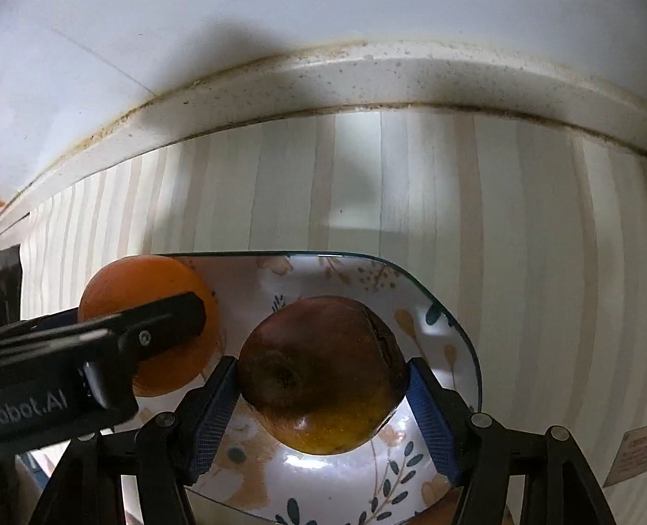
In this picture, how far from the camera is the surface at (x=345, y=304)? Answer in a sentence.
By my estimate, the surface at (x=345, y=304) is 10.8 centimetres from the camera.
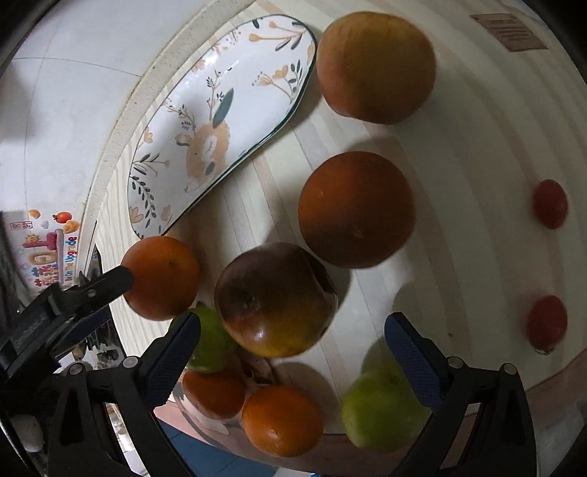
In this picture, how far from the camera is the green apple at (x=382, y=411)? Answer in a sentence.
By my estimate, the green apple at (x=382, y=411) is 8.4 centimetres from the camera.
